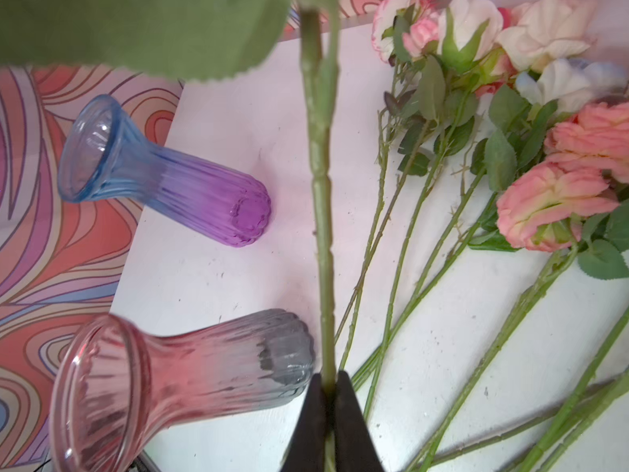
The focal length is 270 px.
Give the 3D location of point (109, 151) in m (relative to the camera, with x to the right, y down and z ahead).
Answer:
(-0.171, -0.067, 0.233)

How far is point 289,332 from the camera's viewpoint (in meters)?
0.30

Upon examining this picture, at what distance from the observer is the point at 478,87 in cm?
28.1

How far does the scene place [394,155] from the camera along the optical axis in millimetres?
336

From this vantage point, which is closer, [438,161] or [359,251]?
[438,161]

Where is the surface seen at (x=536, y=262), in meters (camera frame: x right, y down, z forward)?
(0.207, 0.023, 0.242)

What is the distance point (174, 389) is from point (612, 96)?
383mm

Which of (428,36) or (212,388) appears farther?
(428,36)

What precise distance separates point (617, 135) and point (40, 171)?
2.643ft

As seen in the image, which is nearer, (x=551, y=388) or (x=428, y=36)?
(x=551, y=388)

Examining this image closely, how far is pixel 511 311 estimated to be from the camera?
9.02 inches

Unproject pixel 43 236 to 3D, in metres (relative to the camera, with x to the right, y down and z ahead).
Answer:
(-0.526, 0.000, 0.546)

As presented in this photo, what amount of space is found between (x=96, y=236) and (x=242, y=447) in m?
0.53

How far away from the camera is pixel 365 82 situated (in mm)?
383

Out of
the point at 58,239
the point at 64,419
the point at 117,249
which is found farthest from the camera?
the point at 117,249

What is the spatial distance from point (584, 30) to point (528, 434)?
33.1cm

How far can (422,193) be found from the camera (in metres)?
0.30

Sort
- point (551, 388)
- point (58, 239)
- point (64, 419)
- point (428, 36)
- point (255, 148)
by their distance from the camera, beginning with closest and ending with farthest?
point (64, 419) < point (551, 388) < point (428, 36) < point (255, 148) < point (58, 239)

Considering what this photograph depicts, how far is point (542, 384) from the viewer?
22.3cm

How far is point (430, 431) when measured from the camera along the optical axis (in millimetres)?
258

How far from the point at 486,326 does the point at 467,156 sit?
16.9 cm

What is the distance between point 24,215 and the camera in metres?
0.52

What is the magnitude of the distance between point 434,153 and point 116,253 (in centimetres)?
70.5
